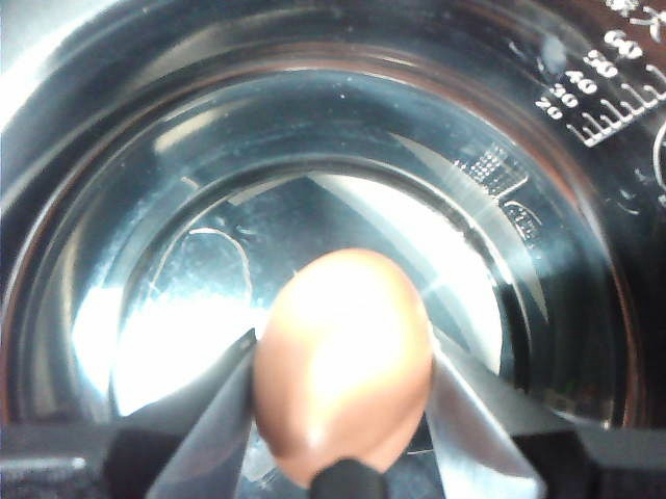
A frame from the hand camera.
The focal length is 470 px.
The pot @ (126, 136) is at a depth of six inches.
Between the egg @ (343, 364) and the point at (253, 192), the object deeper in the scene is the point at (253, 192).
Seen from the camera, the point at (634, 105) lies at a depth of four inches.
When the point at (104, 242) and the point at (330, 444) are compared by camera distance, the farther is the point at (104, 242).
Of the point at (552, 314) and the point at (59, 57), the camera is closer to the point at (59, 57).
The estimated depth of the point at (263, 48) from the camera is five inches.
